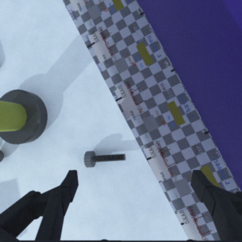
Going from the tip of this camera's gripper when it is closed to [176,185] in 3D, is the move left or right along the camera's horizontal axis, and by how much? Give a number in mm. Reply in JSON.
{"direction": "right", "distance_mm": 288}

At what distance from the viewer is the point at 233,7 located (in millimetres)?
317

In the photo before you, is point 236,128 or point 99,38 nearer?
point 236,128

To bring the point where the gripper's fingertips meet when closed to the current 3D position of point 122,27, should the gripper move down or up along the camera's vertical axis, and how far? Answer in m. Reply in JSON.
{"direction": "up", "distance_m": 0.596}

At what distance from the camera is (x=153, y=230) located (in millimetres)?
228

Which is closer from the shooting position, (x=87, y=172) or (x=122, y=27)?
(x=87, y=172)

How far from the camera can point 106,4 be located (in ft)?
3.13

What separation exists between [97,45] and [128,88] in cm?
33.6

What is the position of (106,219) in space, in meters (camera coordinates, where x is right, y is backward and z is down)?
(-0.022, -0.241, 0.151)

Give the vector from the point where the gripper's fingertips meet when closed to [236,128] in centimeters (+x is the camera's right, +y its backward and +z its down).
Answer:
(38.4, -41.1, -1.7)

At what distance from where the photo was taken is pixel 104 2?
95.7 cm

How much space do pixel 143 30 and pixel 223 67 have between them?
615 mm

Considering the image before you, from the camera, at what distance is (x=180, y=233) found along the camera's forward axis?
0.724ft

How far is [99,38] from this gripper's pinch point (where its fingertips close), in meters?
1.01

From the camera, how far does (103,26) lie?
95.5cm

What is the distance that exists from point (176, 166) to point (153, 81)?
1.613 ft

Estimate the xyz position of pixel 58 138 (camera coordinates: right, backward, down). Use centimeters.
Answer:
(-10.3, -26.0, 3.0)

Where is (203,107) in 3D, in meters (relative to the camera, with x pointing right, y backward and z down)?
(0.384, -0.734, -0.064)

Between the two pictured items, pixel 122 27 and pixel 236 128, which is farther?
pixel 122 27

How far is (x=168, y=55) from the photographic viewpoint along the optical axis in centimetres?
86.3

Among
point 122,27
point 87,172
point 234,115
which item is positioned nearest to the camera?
point 87,172

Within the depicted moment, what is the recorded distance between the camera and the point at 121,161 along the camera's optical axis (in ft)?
0.79

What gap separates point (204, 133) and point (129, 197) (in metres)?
0.74

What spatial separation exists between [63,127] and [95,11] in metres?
0.98

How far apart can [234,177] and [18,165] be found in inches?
36.59

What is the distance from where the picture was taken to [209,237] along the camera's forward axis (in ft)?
2.67

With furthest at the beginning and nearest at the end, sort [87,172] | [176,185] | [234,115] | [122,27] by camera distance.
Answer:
[122,27]
[176,185]
[234,115]
[87,172]
